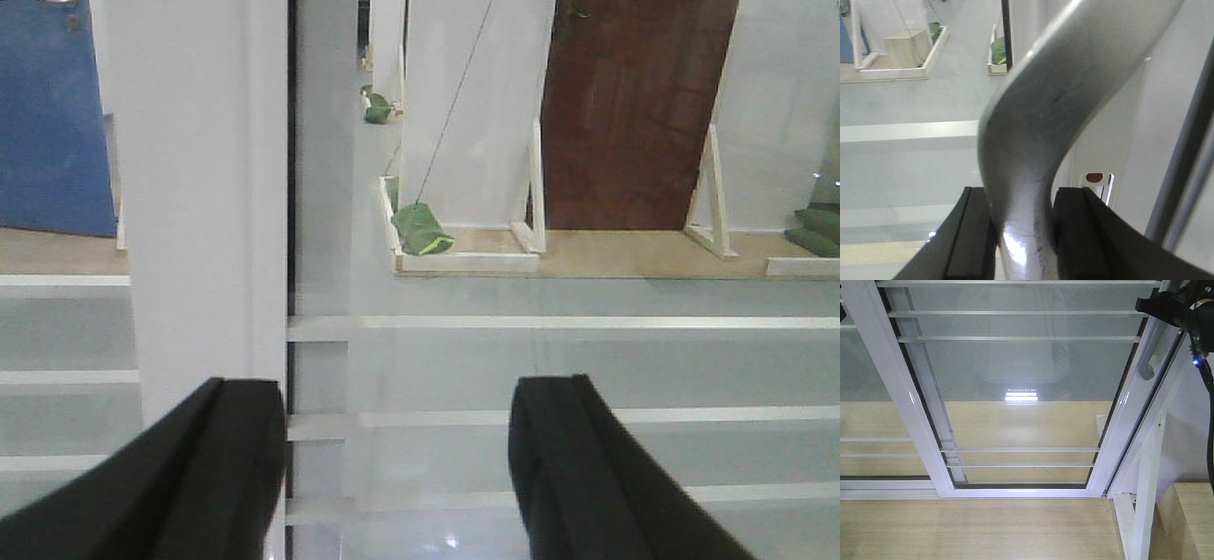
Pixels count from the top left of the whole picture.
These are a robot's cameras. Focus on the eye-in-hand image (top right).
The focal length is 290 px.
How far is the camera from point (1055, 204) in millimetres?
92

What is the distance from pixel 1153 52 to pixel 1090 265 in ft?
0.477

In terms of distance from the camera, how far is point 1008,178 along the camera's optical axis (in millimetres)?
74

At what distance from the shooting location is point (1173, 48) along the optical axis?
171 mm

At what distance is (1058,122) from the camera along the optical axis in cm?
6.6

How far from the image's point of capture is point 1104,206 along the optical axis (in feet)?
0.292

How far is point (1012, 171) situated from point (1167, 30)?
0.145m

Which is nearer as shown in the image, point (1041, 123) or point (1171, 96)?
point (1041, 123)

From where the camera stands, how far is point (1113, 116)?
7.29 inches

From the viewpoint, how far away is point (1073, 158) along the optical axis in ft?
0.678

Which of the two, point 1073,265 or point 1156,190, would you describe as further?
point 1156,190

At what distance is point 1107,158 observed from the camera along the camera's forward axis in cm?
20.2

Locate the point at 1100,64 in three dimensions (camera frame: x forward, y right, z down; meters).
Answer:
(0.061, 0.016, -0.014)

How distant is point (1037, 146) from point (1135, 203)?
187 millimetres

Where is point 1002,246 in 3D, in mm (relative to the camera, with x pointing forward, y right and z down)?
(92, -7, 37)

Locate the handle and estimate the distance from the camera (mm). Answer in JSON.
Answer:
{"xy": [1039, 129], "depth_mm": 66}

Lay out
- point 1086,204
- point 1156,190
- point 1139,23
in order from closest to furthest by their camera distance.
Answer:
point 1139,23, point 1086,204, point 1156,190

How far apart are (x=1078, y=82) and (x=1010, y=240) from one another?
0.054 metres
